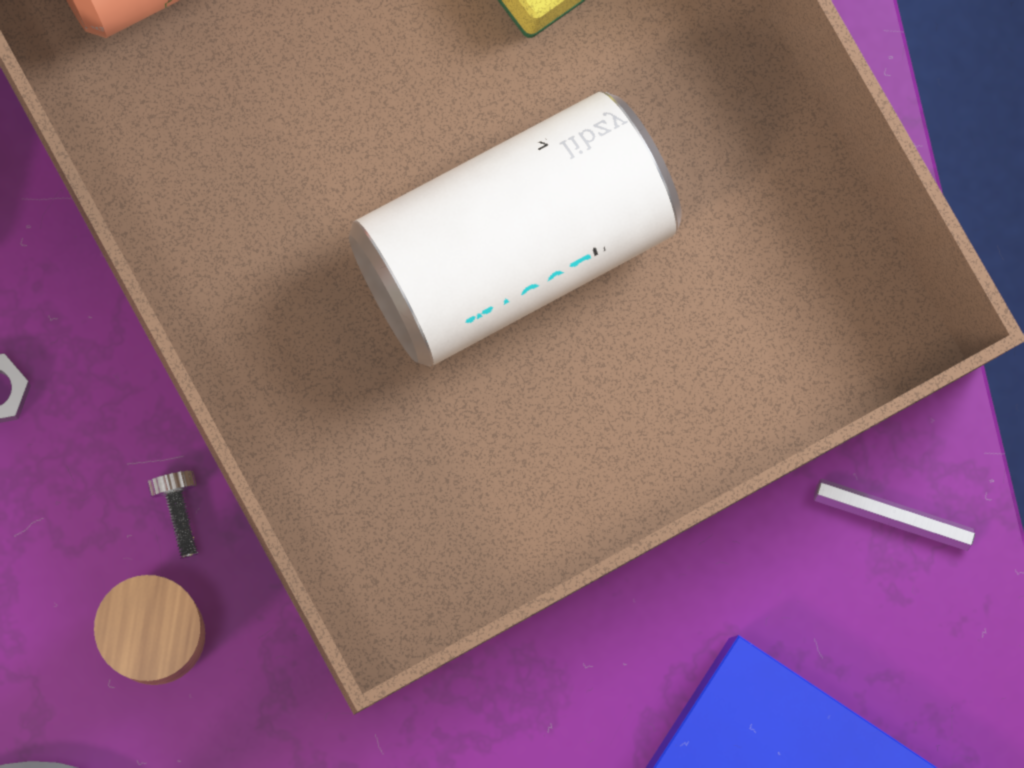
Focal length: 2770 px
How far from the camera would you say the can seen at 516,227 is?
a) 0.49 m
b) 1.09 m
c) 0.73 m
b
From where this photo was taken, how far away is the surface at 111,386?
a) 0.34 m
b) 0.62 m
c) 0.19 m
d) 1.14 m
d
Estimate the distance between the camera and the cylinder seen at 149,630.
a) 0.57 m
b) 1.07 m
b
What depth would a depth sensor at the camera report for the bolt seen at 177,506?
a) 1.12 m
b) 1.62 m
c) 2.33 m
a
